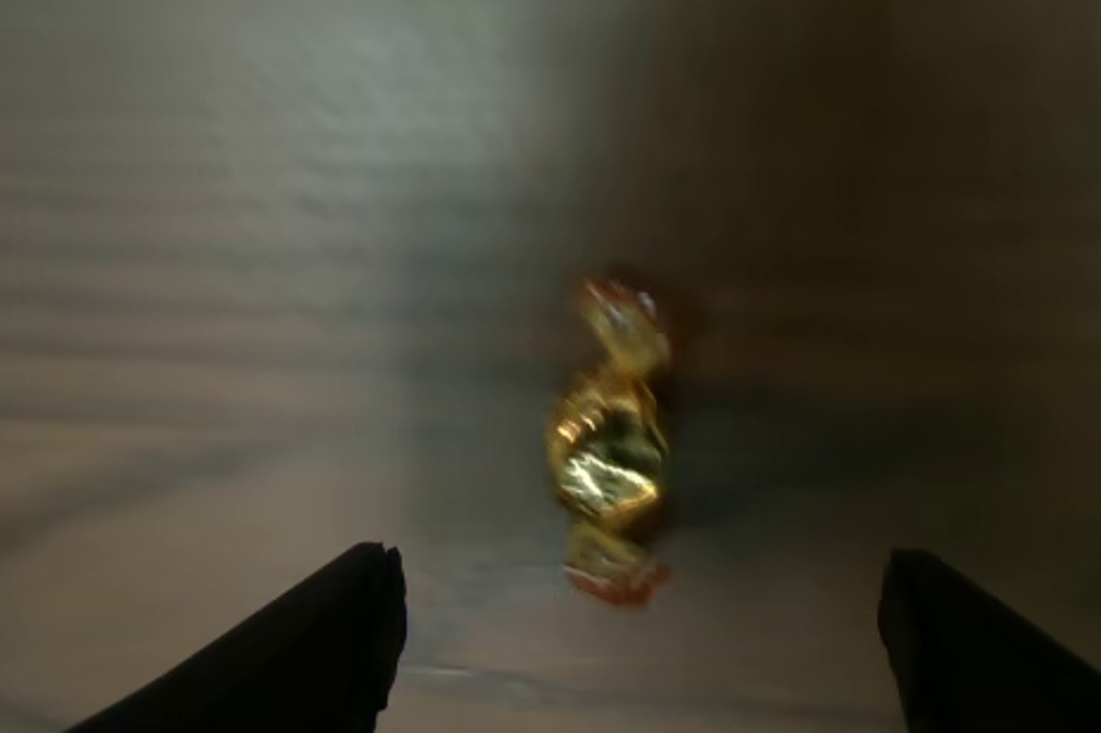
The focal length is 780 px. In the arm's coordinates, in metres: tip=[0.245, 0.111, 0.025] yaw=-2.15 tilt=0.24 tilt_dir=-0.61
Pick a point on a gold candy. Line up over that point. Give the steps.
Gold candy: at (609, 443)
Where the gripper would land: (655, 449)
Offset right in the picture ≈ -0.007 m
Offset up in the picture ≈ 0.001 m
Picture right, in the arm's axes = (cos(yaw), sin(yaw)) = (cos(-2.15), sin(-2.15)) = (-0.547, -0.837)
Picture up, in the arm's axes = (-sin(yaw), cos(yaw)) = (0.837, -0.547)
Move = offset right · picture right + offset up · picture up = -0.007 · (-0.547, -0.837) + 0.001 · (0.837, -0.547) = (0.005, 0.005) m
Goal = tip + move = (0.245, 0.111) + (0.005, 0.005) = (0.250, 0.116) m
Length of the move = √(0.005² + 0.005²) = 0.007 m
Already lined up (within 0.02 m)? 0.007 < 0.02, so yes
